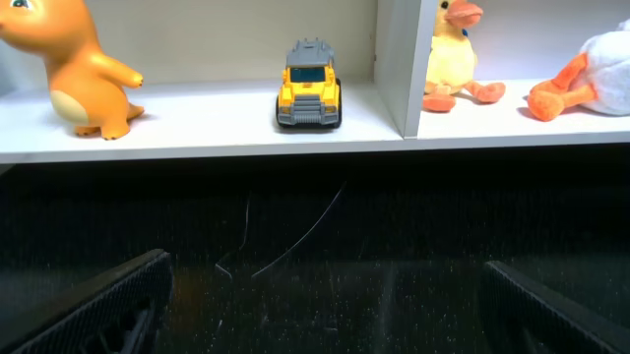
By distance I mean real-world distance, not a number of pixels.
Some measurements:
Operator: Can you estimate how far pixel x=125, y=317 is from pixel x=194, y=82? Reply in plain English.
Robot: Approximately 0.435 meters.
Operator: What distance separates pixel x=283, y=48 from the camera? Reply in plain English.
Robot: The depth is 0.431 meters.
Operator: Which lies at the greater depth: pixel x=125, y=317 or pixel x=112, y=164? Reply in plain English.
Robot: pixel x=112, y=164
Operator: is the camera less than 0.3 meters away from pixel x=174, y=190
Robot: No
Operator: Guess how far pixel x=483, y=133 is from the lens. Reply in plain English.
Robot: I'd estimate 0.287 meters.
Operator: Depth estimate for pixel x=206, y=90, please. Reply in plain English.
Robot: The camera is 0.423 meters from pixel x=206, y=90.
